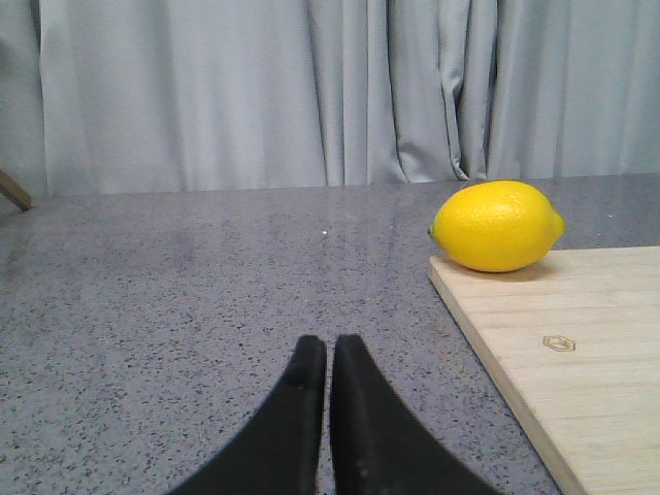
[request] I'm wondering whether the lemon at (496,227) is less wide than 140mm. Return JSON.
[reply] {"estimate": true}
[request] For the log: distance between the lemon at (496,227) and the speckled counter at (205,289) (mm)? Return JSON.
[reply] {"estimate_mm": 226}
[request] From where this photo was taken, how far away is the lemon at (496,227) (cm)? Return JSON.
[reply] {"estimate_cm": 34.5}
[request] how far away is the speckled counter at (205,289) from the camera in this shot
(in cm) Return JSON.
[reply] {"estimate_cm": 40.5}
